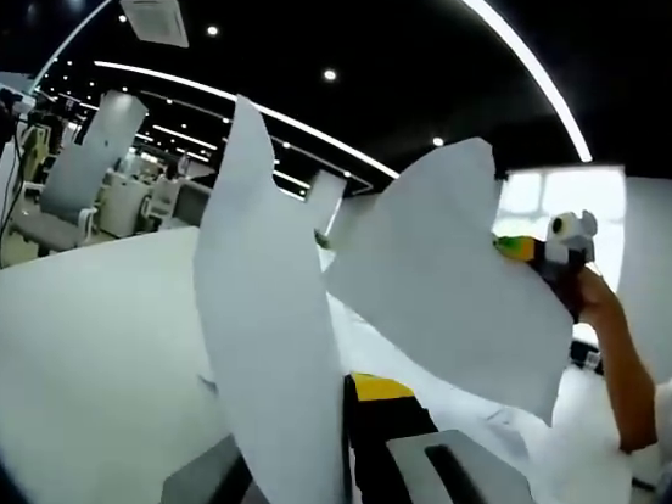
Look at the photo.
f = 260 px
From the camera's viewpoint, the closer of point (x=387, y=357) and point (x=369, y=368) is point (x=369, y=368).
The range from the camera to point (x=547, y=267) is twenty-three centimetres.
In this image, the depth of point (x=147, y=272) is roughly twenty-eight centimetres.
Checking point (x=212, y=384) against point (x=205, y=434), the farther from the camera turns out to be point (x=212, y=384).
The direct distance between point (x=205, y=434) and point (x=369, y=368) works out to twenty-two centimetres.
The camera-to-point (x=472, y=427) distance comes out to nineteen centimetres.
